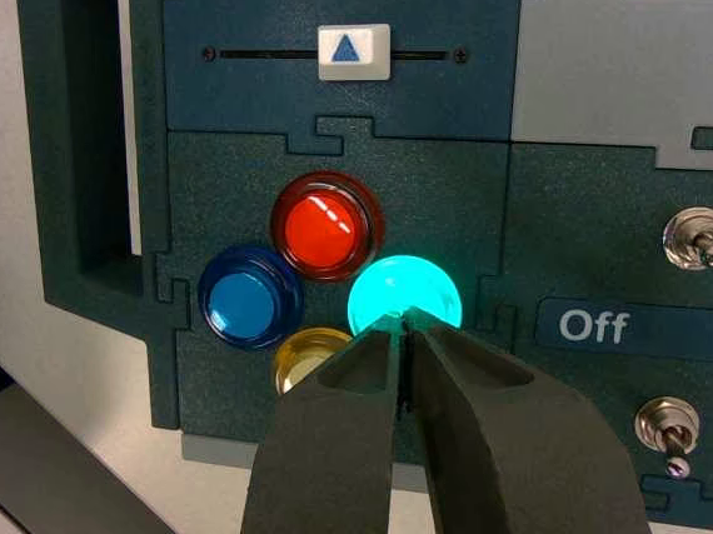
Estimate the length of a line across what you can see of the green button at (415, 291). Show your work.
Actual size ~ 3.1 cm
Edges: (348, 298), (456, 288)
Size in the image = sqrt((456 - 348)**2 + (298 - 288)**2) = 108 px
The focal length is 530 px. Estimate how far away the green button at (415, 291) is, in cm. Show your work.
Distance = focal length * actual size / size in the image = 530 * 3.1 / 108 = 15.2 cm
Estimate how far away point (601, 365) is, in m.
0.152
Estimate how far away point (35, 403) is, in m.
0.477
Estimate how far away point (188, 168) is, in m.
0.162
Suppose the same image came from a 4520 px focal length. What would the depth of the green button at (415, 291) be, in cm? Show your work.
Distance = focal length * actual size / size in the image = 4520 * 3.1 / 108 = 129.7 cm
